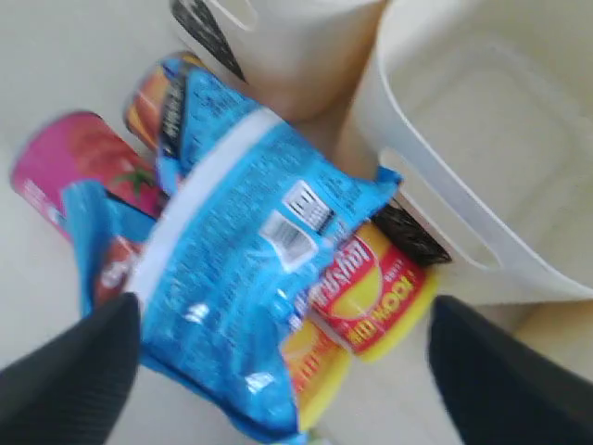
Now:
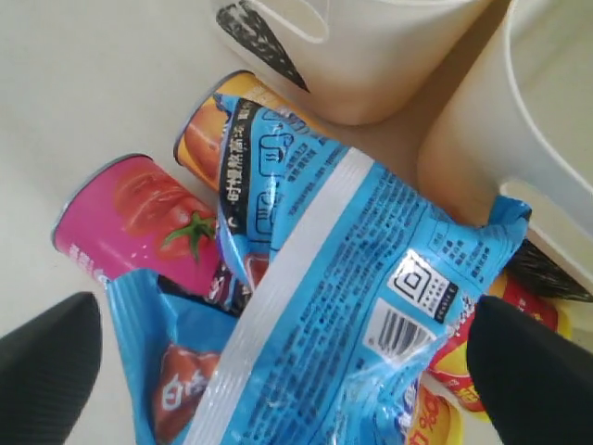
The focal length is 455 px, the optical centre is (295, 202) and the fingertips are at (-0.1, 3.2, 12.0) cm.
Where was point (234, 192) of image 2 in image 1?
[172, 129]
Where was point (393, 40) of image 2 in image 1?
[307, 32]
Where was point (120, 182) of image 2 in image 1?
[75, 130]
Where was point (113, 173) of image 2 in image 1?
[69, 123]
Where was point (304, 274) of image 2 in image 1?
[219, 181]
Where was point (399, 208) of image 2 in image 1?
[298, 151]
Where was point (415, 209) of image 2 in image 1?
[310, 155]
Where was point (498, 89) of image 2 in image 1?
[375, 77]
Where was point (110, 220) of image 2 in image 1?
[65, 159]
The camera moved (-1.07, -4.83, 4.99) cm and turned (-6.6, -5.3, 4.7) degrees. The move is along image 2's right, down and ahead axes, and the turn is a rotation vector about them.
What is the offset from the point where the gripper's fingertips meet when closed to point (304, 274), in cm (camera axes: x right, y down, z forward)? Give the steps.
Match in image 1: (219, 181)
Lens distortion: small
With the camera's turn undone = (219, 181) rotated by (6.6, 5.3, -4.7) degrees = (258, 133)
Disparity in y = 133 - 274 = -141 px
Pixels from centre = 133 - 202 = -69 px
Depth = (focal length × move down - pixels from centre × move ahead) / disparity = (455 × (-4.83) - (-69) × 4.99) / (-141) = (-2197.65 - (-344.31)) / (-141) = -1853.34 / (-141) = 13.1 cm
Right of the camera = (x - centre x) × depth / focal length = (304 - 295) × 13.1 / 455 = 0.3 cm
Down from the camera = (y - centre y) × depth / focal length = (274 - 202) × 13.1 / 455 = 2.1 cm
From the fingertips = (right, down, depth) - fingertips = (0.3, 2.1, 13.1) - (-0.1, 3.2, 12.0) = (0.4, -1.1, 1.1) cm
Would closing now pinch that exact spot? maybe
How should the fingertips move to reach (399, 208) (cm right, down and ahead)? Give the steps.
Match in image 1: (298, 151)
Lens distortion: small
With the camera's turn undone = (298, 151) rotated by (6.6, 5.3, -4.7) degrees = (334, 95)
Disparity in y = 95 - 208 = -113 px
Pixels from centre = 95 - 202 = -107 px
Depth = (focal length × move down - pixels from centre × move ahead) / disparity = (455 × (-4.83) - (-107) × 4.99) / (-113) = (-2197.65 - (-533.93)) / (-113) = -1663.72 / (-113) = 14.7 cm
Right of the camera = (x - centre x) × depth / focal length = (399 - 295) × 14.7 / 455 = 3.4 cm
Down from the camera = (y - centre y) × depth / focal length = (208 - 202) × 14.7 / 455 = 0.2 cm
From the fingertips = (right, down, depth) - fingertips = (3.4, 0.2, 14.7) - (-0.1, 3.2, 12.0) = (3.5, -3.0, 2.7) cm
Would closing now pinch that exact spot? no
